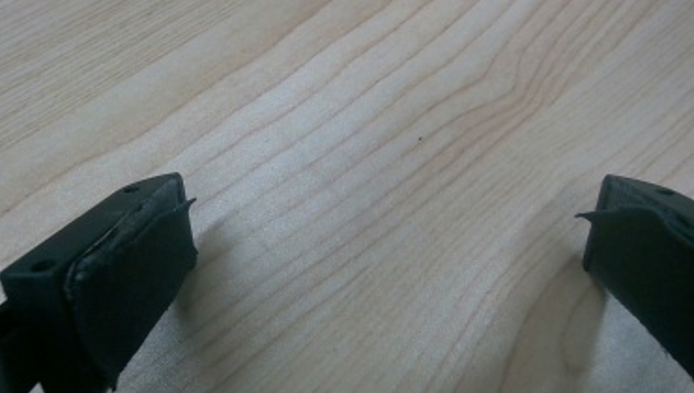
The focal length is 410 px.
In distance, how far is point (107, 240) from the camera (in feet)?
0.207

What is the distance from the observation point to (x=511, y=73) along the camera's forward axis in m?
0.115

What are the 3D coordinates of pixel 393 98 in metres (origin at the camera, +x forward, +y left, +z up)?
(0.113, -0.013, 0.027)

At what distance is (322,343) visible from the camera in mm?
89

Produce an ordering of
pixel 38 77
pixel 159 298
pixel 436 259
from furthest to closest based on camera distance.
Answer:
pixel 38 77
pixel 436 259
pixel 159 298

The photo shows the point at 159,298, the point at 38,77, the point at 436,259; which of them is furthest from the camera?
the point at 38,77

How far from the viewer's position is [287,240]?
0.098 m

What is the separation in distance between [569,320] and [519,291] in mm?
12

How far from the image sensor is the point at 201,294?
9.4 centimetres

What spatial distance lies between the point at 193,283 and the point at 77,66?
0.249ft

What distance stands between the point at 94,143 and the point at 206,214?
3.9 centimetres

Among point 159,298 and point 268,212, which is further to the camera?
point 268,212

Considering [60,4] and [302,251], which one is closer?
[302,251]

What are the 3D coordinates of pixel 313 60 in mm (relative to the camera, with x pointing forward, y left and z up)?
(118, 10, 40)

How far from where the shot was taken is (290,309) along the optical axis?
0.092 metres

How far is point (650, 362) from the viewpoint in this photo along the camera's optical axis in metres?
0.086

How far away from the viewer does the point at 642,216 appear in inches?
2.74

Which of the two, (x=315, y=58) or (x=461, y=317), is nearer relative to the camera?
(x=461, y=317)

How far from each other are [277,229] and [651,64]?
0.118 meters

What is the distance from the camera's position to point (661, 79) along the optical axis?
0.114 meters

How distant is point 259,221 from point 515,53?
8.8 centimetres

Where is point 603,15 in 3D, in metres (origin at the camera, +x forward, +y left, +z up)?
(0.123, -0.080, 0.056)
